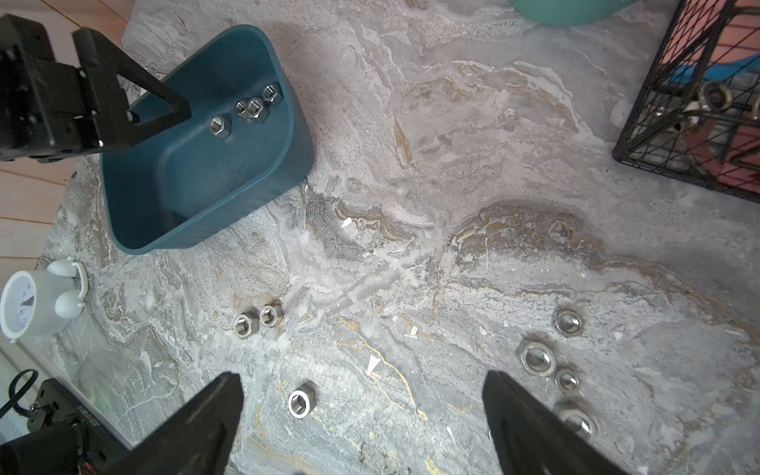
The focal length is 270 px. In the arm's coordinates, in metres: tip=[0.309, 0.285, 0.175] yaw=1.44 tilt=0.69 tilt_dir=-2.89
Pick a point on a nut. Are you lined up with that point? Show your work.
Nut: pixel (257, 109)
Where the gripper would land if lowered straight down: (418, 322)
Offset right in the picture ≈ -0.187 m
Offset up in the picture ≈ 0.229 m
Picture right, in the arm's axes = (cos(yaw), sin(yaw)) = (cos(1.44), sin(1.44)) = (0.130, 0.991)
Picture up, in the arm's axes = (-sin(yaw), cos(yaw)) = (-0.991, 0.130)
Move = offset right · picture right + offset up · picture up = -0.187 · (0.130, 0.991) + 0.229 · (-0.991, 0.130) = (-0.251, -0.156) m
Target = tip + move = (0.309, 0.285) + (-0.251, -0.156) = (0.058, 0.129) m
Distance to move = √((-0.251)² + (-0.156)²) = 0.296 m
Lined up (within 0.02 m)? 0.296 ≥ 0.02, so no
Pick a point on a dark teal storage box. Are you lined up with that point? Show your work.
Dark teal storage box: pixel (188, 180)
Where the gripper would land if lowered straight down: (418, 322)
Offset right in the picture ≈ -0.293 m
Offset up in the picture ≈ 0.155 m
Picture right, in the arm's axes = (cos(yaw), sin(yaw)) = (cos(1.44), sin(1.44)) = (0.130, 0.991)
Picture up, in the arm's axes = (-sin(yaw), cos(yaw)) = (-0.991, 0.130)
Move = offset right · picture right + offset up · picture up = -0.293 · (0.130, 0.991) + 0.155 · (-0.991, 0.130) = (-0.192, -0.270) m
Target = tip + move = (0.309, 0.285) + (-0.192, -0.270) = (0.117, 0.015) m
Distance to move = √((-0.192)² + (-0.270)²) = 0.331 m
Lined up (within 0.02 m)? 0.331 ≥ 0.02, so no
